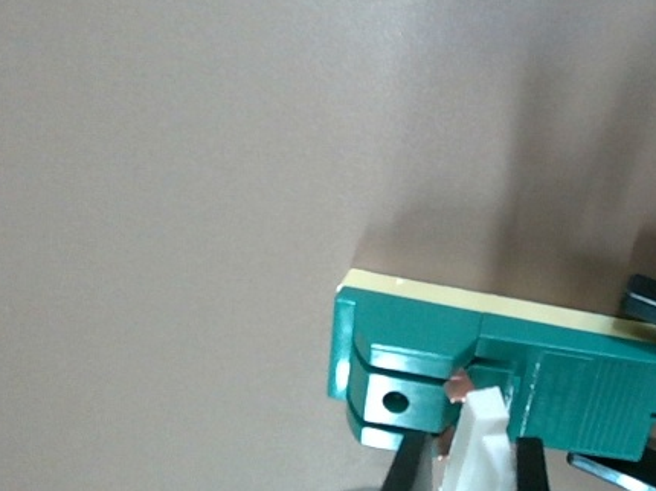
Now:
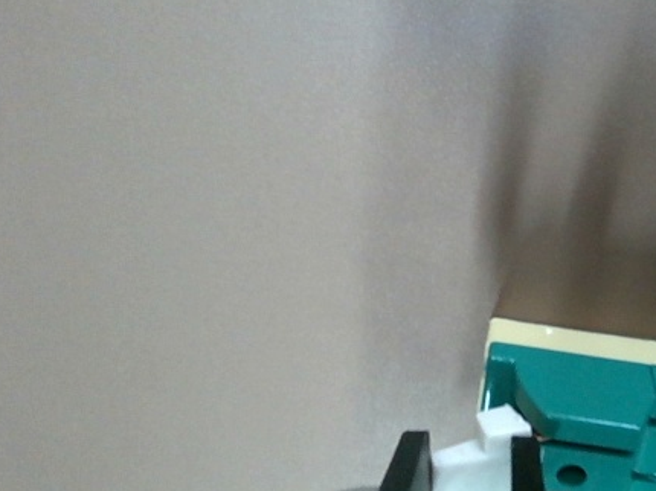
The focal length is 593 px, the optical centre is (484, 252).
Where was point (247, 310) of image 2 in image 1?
[128, 255]
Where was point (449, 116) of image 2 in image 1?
[308, 81]
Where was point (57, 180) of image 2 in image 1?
out of view
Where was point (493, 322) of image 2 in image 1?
[351, 272]
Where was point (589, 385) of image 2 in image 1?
[421, 324]
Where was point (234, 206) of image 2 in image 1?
[115, 156]
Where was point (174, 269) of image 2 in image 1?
[60, 213]
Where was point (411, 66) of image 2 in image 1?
[273, 34]
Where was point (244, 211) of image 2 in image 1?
[125, 161]
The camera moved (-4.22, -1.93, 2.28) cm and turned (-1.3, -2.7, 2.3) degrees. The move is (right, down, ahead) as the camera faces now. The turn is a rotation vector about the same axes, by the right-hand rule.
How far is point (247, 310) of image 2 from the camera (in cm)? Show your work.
Same point in image 1: (128, 255)
Lens distortion: small
Without the rotation = (128, 255) rotated by (1.3, 2.7, -2.3) degrees = (165, 255)
Parallax in x = 165 − 247 = -82 px
Pixels from centre = 165 − 484 = -319 px
Depth = (focal length × move right − pixels from centre × move ahead) ÷ parallax = (593 × (-4.22) − (-319) × 2.28) ÷ (-82) = (-2502.46 − (-727.32)) ÷ (-82) = -1775.14 ÷ (-82) = 21.6 cm
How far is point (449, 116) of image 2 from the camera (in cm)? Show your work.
Same point in image 1: (308, 81)
Lens distortion: small
Without the rotation = (308, 81) rotated by (1.3, 2.7, -2.3) degrees = (330, 75)
Parallax in x = 330 − 449 = -119 px
Pixels from centre = 330 − 484 = -154 px
Depth = (focal length × move right − pixels from centre × move ahead) ÷ parallax = (593 × (-4.22) − (-154) × 2.28) ÷ (-119) = (-2502.46 − (-351.12)) ÷ (-119) = -2151.34 ÷ (-119) = 18.1 cm
